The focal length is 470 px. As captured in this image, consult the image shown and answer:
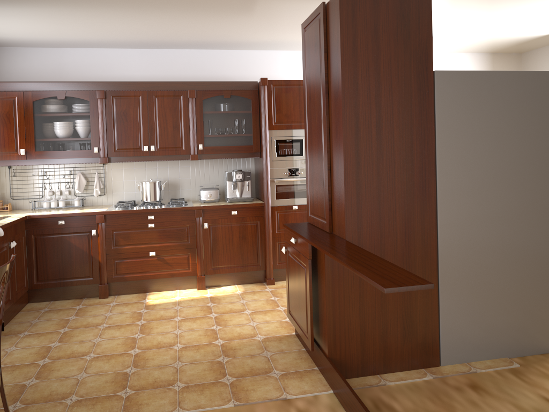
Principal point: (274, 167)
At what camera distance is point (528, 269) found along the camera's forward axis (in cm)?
293

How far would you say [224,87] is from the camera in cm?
475

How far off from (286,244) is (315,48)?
1.34 metres

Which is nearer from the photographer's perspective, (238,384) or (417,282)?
(417,282)

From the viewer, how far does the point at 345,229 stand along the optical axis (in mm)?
2682

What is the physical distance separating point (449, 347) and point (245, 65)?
11.6 ft

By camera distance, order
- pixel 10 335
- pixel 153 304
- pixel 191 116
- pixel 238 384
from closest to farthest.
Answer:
1. pixel 238 384
2. pixel 10 335
3. pixel 153 304
4. pixel 191 116

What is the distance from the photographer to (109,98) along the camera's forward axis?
4513 millimetres

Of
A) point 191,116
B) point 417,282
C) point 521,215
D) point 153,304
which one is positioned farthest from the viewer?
point 191,116

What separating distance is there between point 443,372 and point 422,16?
6.75 feet

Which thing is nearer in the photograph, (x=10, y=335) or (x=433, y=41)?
(x=10, y=335)

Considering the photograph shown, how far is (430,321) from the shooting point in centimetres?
279

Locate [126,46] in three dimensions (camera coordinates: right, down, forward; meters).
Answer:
(-1.52, -1.25, 4.87)

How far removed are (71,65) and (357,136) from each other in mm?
3481

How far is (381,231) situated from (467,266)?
597 millimetres

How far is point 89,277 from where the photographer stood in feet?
14.5

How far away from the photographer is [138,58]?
500cm

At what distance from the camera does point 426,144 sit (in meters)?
2.76

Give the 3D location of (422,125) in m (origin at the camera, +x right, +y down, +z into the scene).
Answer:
(0.86, -0.25, 2.75)

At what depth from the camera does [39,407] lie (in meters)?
2.49

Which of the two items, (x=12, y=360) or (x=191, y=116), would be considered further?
(x=191, y=116)

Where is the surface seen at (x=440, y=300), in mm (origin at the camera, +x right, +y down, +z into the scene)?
(987, 782, 2809)

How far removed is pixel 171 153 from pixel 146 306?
145cm
